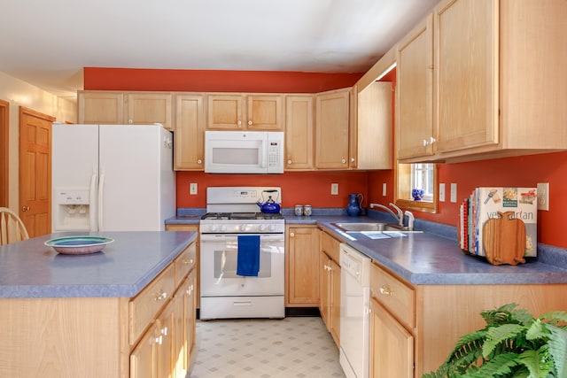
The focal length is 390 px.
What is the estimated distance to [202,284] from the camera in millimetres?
3447

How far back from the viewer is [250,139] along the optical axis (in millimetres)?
3695

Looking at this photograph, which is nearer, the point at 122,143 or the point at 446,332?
the point at 446,332

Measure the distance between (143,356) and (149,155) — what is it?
2.19 metres

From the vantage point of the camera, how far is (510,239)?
1572 millimetres

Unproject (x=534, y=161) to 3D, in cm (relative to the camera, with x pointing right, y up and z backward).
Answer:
(108, 12, -167)

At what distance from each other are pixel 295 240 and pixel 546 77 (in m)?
2.46

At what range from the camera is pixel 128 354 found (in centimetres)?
124

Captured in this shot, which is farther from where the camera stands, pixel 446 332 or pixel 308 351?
pixel 308 351

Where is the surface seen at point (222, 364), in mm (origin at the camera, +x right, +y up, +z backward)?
(-414, -1196, -2652)

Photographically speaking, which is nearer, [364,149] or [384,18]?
[384,18]

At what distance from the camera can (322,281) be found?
3.33 m

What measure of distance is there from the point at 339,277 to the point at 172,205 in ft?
6.32

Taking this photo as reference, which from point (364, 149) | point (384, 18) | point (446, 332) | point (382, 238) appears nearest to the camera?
point (446, 332)

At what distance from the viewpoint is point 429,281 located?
4.65 feet

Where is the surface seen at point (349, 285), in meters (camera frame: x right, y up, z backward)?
(0.39, -0.57, -2.29)

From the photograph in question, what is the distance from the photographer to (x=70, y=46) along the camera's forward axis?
342 cm

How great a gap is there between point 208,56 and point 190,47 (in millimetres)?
257

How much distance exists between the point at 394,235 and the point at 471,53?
1.21 metres

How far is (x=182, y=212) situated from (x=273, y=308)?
54.0 inches

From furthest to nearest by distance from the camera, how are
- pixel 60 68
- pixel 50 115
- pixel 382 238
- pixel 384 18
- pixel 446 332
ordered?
pixel 50 115 → pixel 60 68 → pixel 384 18 → pixel 382 238 → pixel 446 332

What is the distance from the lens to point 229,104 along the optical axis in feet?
12.3

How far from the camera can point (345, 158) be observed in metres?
3.63
